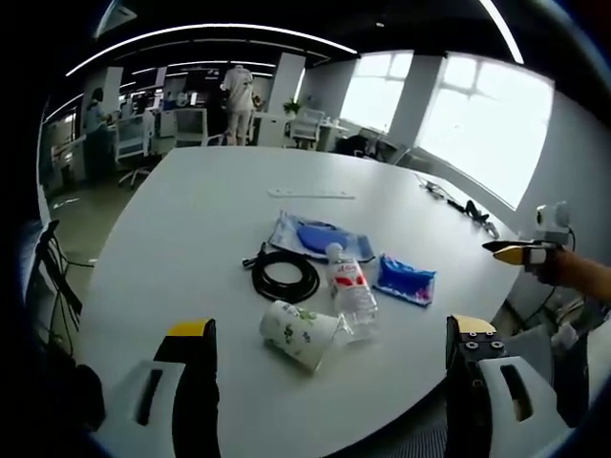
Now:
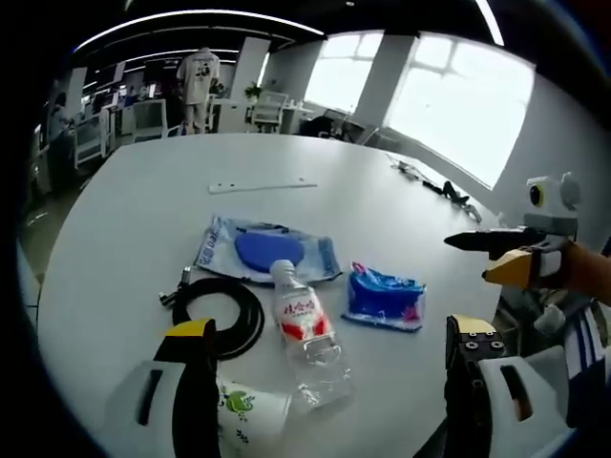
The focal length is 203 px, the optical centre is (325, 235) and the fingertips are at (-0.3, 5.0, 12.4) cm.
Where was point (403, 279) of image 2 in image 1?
[419, 270]
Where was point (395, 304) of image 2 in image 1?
[412, 285]
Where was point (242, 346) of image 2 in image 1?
[305, 294]
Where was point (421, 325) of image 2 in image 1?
[431, 302]
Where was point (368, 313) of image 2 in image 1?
[391, 287]
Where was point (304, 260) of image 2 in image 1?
[346, 248]
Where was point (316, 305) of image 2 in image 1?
[358, 269]
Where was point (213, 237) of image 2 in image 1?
[282, 225]
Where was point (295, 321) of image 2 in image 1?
[345, 276]
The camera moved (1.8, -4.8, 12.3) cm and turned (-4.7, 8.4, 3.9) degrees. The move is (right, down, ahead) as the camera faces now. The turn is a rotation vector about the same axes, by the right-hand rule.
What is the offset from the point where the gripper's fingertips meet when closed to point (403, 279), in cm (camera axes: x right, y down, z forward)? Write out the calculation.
In image 1: (419, 270)
Lens distortion: small
Without the rotation = (419, 270) rotated by (4.7, -8.4, -3.9) degrees = (386, 247)
Parallax in y = 247 - 279 = -32 px
Pixels from centre = 247 - 235 = 12 px
Depth = (focal length * move down - pixels from centre * move ahead) / parallax = (203 * (-4.8) - 12 * 12.3) / (-32) = (-974.4 - 147.6) / (-32) = -1122 / (-32) = 35.1 cm
Right of the camera ~ 14.4 cm
Down from the camera ~ 8.1 cm
Offset = (right, down, depth) - fingertips = (14.4, 8.1, 35.1) - (-0.3, 5.0, 12.4) = (14.7, 3.1, 22.7) cm
Would closing now pinch that exact spot? no
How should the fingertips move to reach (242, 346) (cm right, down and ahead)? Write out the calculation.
In image 1: (305, 294)
Lens distortion: too large to triangulate
Estimated depth ~ 18.2 cm
Right of the camera ~ -9.1 cm
Down from the camera ~ 12.1 cm
Offset = (right, down, depth) - fingertips = (-9.1, 12.1, 18.2) - (-0.3, 5.0, 12.4) = (-8.8, 7.1, 5.8) cm
Would closing now pinch that exact spot? no
